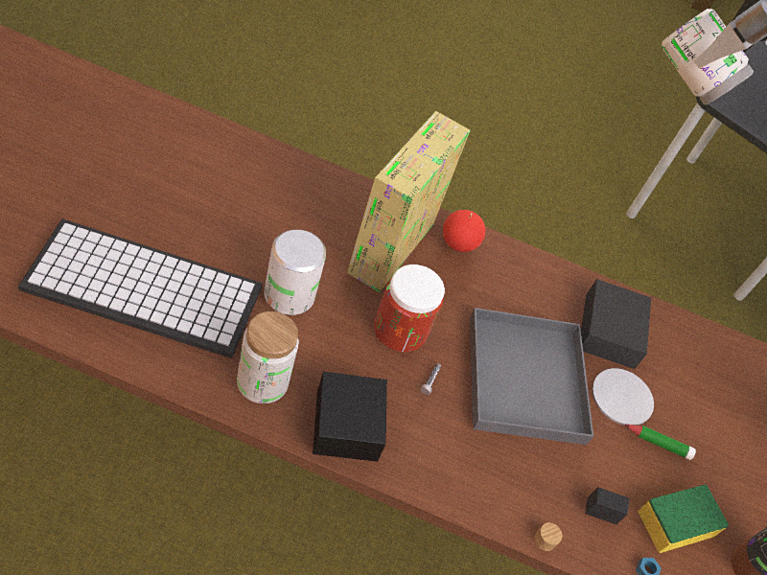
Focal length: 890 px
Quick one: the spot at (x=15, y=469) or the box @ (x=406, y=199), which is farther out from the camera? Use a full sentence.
Of the box @ (x=406, y=199) and the spot at (x=15, y=469), the more remote from the camera is the spot at (x=15, y=469).
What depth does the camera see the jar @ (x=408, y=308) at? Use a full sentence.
The jar @ (x=408, y=308) sits 1.19 m from the camera.
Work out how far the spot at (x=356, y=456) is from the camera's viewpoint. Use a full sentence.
Measured from the camera, the spot at (x=356, y=456) is 1.15 m away.
